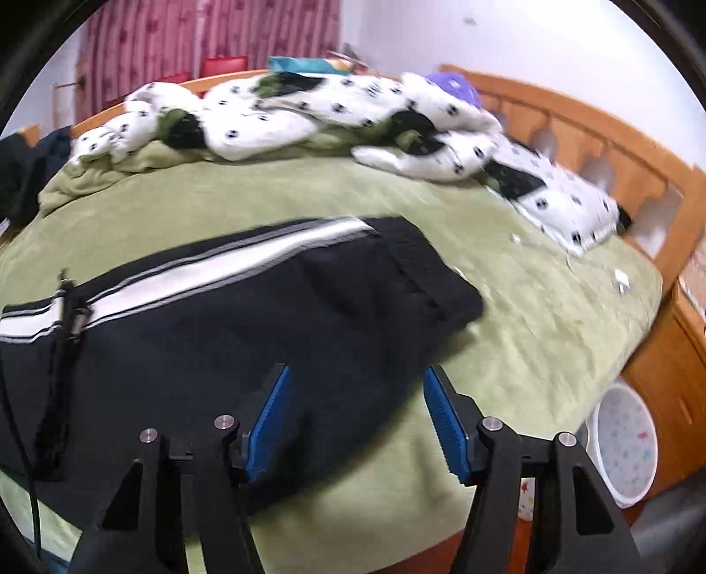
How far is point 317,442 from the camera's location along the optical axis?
14.6 centimetres

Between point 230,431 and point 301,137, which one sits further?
point 301,137

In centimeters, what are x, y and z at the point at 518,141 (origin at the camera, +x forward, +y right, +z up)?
(80.9, 63.8, 63.1)

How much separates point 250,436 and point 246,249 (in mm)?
224

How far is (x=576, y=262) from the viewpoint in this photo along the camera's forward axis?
1.274ft

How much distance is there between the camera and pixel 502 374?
21.3 centimetres

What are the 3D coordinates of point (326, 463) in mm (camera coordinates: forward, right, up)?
(142, -19, -98)

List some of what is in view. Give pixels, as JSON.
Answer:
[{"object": "white basin", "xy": [626, 441]}]

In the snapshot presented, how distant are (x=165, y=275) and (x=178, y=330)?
0.075 metres

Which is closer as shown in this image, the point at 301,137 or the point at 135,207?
the point at 135,207

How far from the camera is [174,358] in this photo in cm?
17.8

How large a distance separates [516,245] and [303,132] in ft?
1.767

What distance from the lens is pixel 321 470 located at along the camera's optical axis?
0.457ft

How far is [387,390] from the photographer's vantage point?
169 mm

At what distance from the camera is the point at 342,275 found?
0.744ft

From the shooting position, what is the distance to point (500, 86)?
0.749 m

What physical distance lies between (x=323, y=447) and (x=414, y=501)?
73 mm

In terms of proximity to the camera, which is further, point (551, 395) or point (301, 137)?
point (301, 137)
